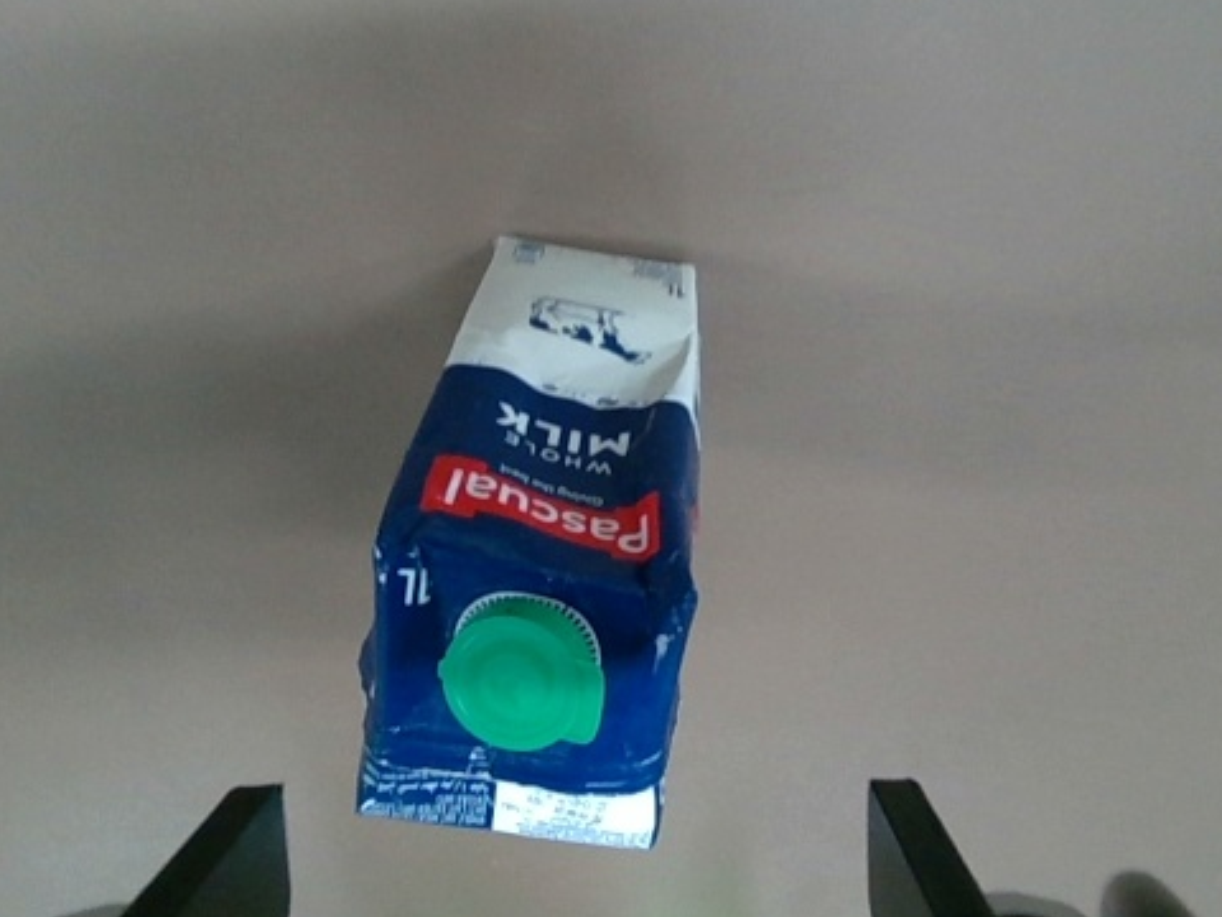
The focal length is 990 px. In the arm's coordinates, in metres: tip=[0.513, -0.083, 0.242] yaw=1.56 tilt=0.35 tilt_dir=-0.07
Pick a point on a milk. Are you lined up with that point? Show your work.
Milk: at (535, 589)
Where the gripper would land: (591, 632)
Gap right in the picture: about -0.013 m
Gap up in the picture: about 0.004 m
Picture right, in the arm's axes = (cos(yaw), sin(yaw)) = (cos(1.56), sin(1.56)) = (0.011, 1.000)
Picture up, in the arm's axes = (-sin(yaw), cos(yaw)) = (-1.000, 0.011)
Move = gap right * picture right + gap up * picture up = -0.013 * (0.011, 1.000) + 0.004 * (-1.000, 0.011) = (-0.004, -0.013) m
Goal = tip + move = (0.513, -0.083) + (-0.004, -0.013) = (0.509, -0.096) m
Distance to move = sqrt((-0.004)^2 + (-0.013)^2) = 0.014 m
Lined up (within 0.02 m)? 0.014 < 0.02, so yes
